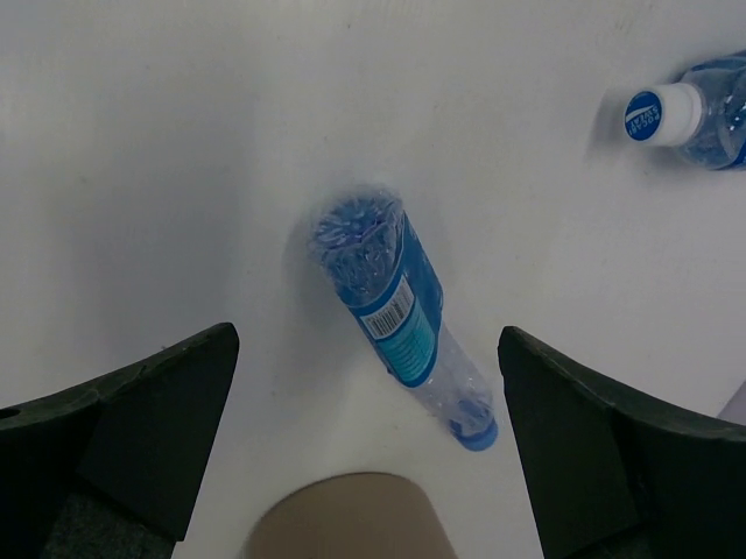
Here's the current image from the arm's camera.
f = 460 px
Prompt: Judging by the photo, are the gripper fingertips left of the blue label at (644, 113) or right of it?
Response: left

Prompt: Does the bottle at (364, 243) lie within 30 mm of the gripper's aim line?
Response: Yes

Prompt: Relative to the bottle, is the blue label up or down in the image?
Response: up

